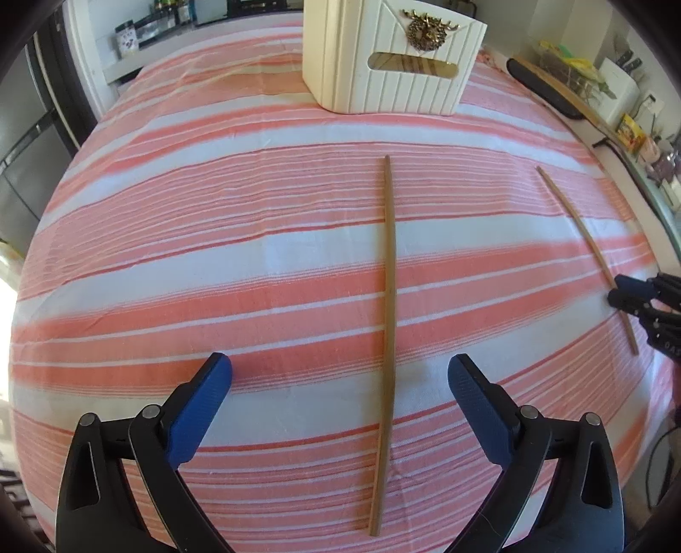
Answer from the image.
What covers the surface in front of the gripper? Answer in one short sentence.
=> It is covered by a cloth with red and white stripes.
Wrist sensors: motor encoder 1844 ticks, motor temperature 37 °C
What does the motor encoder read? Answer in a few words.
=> 1844 ticks
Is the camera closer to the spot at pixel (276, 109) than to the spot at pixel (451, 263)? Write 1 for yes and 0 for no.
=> 0
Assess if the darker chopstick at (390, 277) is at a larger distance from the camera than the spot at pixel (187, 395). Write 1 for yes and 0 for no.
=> 1
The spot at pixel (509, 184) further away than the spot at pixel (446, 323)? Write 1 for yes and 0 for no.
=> 1
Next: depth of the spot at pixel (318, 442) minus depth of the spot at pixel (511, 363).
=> About -0.020 m
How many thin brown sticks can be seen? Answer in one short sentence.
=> There are two thin brown sticks.
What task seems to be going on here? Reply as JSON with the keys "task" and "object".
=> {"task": "picking up", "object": "thin sticks"}
